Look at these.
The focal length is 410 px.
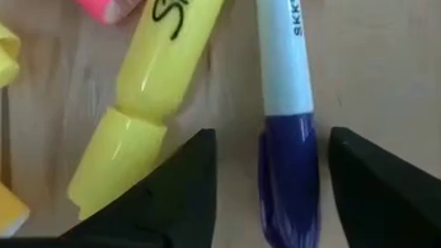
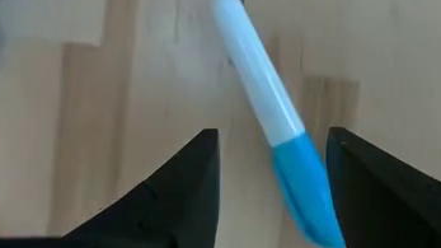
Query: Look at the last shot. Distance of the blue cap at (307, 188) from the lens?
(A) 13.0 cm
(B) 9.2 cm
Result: A
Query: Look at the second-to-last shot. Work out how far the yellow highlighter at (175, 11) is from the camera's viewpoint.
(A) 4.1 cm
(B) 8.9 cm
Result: B
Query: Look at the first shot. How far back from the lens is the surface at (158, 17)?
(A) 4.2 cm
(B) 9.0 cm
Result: B
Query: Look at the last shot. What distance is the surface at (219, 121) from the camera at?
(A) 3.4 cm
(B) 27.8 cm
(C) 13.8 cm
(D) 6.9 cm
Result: C
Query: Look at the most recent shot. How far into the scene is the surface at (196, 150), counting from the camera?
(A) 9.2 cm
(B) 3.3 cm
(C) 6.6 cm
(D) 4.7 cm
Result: A
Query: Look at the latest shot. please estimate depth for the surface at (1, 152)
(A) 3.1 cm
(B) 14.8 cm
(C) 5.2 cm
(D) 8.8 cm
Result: B
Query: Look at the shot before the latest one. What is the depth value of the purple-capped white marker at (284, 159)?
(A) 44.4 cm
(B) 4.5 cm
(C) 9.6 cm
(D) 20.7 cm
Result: C
